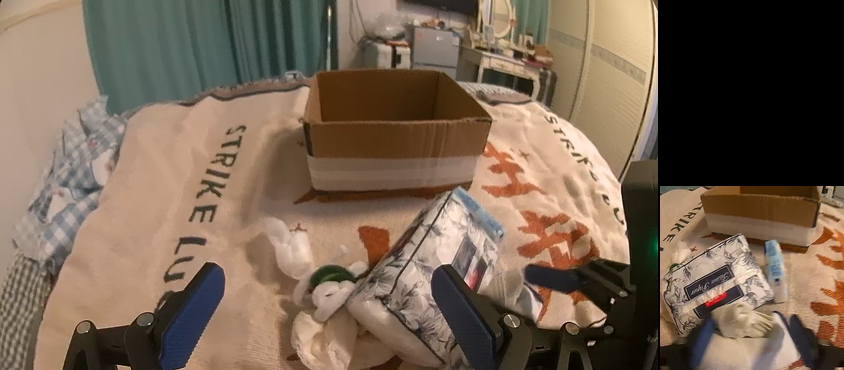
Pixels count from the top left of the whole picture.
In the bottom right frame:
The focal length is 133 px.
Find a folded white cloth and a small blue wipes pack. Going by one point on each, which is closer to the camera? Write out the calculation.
Folded white cloth: at (748, 359), depth ≈ 9.3 cm
Small blue wipes pack: at (775, 274), depth ≈ 13.7 cm
Compare the depths: 9.3 < 13.7
Answer: folded white cloth
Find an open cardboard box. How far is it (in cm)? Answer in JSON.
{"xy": [761, 212], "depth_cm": 19.0}
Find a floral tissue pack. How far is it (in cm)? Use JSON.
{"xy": [716, 284], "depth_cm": 12.4}
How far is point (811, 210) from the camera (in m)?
0.163
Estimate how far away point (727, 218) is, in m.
0.222
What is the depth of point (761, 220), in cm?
20.4
